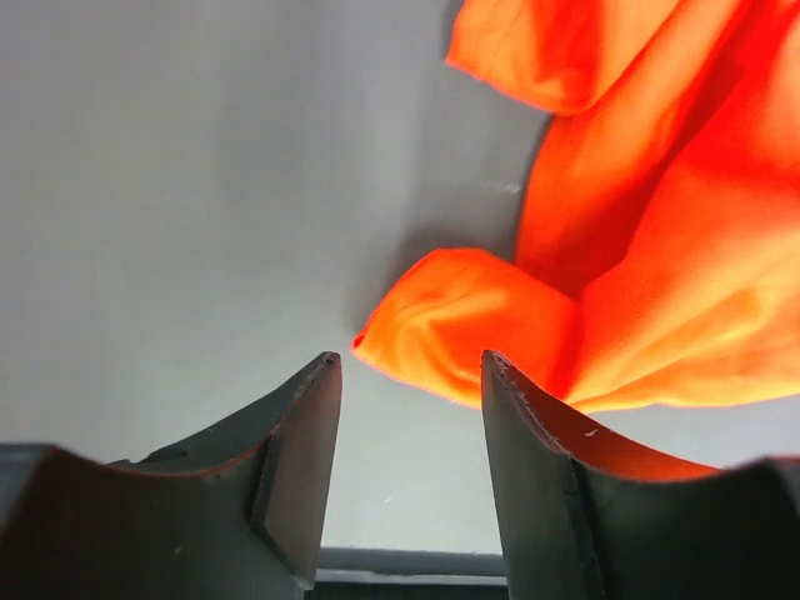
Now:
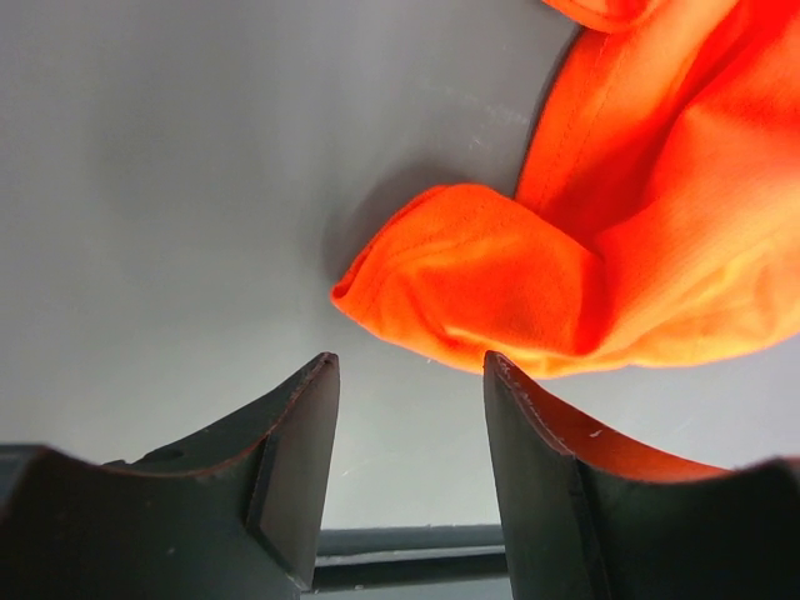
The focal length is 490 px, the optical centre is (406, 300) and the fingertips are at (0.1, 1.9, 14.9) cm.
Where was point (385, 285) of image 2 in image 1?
[398, 335]
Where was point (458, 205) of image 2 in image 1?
[455, 264]
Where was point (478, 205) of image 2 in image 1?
[472, 264]
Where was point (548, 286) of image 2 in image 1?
[536, 334]
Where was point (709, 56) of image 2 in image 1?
[686, 118]
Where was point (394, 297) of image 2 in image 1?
[408, 345]
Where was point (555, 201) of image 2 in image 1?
[546, 260]
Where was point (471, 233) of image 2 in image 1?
[466, 291]
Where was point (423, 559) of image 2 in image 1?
[477, 585]
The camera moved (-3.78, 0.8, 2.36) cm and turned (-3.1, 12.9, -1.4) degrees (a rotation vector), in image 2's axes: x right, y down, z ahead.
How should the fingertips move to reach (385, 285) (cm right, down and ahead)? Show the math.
Same point in image 1: (398, 335)
Lens distortion: small
With the camera's turn undone = (398, 335) rotated by (3.1, -12.9, 1.4) degrees = (285, 307)
Shift in x = 285 - 385 = -100 px
Pixels from centre = 285 - 406 = -121 px
Depth = (focal length × move right - pixels from centre × move ahead) / shift = (490 × (-3.78) - (-121) × 2.36) / (-100) = (-1852.2 - (-285.56)) / (-100) = -1566.64 / (-100) = 15.7 cm
Right of the camera = (x - centre x) × depth / focal length = (385 - 406) × 15.7 / 490 = -0.7 cm
Down from the camera = (y - centre y) × depth / focal length = (285 - 300) × 15.7 / 490 = -0.5 cm
From the fingertips = (right, down, depth) - fingertips = (-0.7, -0.5, 15.7) - (0.1, 1.9, 14.9) = (-0.8, -2.4, 0.8) cm
Between the fingers? no
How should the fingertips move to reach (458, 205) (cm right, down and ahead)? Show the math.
Same point in image 1: (455, 264)
Lens distortion: small
With the camera's turn undone = (455, 264) rotated by (3.1, -12.9, 1.4) degrees = (345, 237)
Shift in x = 345 - 458 = -113 px
Pixels from centre = 345 - 406 = -61 px
Depth = (focal length × move right - pixels from centre × move ahead) / shift = (490 × (-3.78) - (-61) × 2.36) / (-113) = (-1852.2 - (-143.96)) / (-113) = -1708.24 / (-113) = 15.1 cm
Right of the camera = (x - centre x) × depth / focal length = (458 - 406) × 15.1 / 490 = 1.6 cm
Down from the camera = (y - centre y) × depth / focal length = (205 - 300) × 15.1 / 490 = -2.9 cm
From the fingertips = (right, down, depth) - fingertips = (1.6, -2.9, 15.1) - (0.1, 1.9, 14.9) = (1.5, -4.8, 0.2) cm
Between the fingers? no
